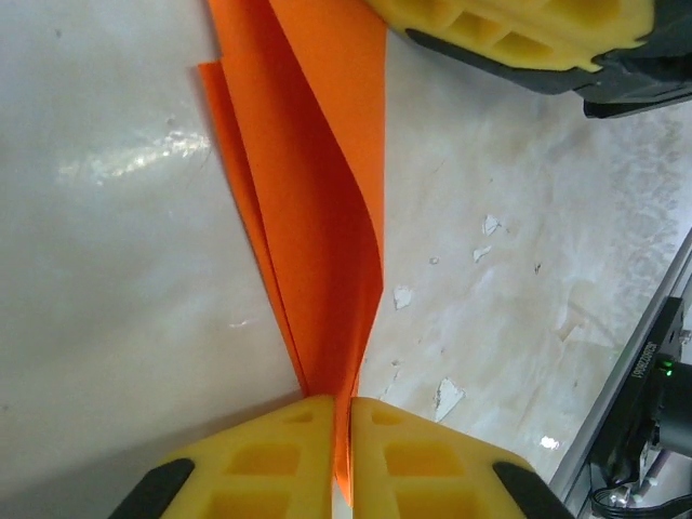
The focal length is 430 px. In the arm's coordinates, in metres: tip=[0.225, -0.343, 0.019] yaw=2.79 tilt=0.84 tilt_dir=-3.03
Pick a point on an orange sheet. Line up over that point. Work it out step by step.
Orange sheet: pixel (294, 87)
Going straight down, the gripper lands at: (327, 411)
Error right in the image ≈ -0.010 m
Error up in the image ≈ 0.069 m
Image right, in the arm's axes = (cos(yaw), sin(yaw)) = (cos(2.79), sin(2.79)) = (-0.939, 0.344)
Image up, in the arm's axes = (-sin(yaw), cos(yaw)) = (-0.344, -0.939)
Move = error right * image right + error up * image up = -0.010 * (-0.939, 0.344) + 0.069 * (-0.344, -0.939) = (-0.014, -0.068) m
New position = tip + move = (0.225, -0.343) + (-0.014, -0.068) = (0.211, -0.411) m
Length of the move = sqrt((-0.014)^2 + (-0.068)^2) = 0.069 m
Lined up before the move (within 0.02 m)? 0.069 >= 0.02, so no
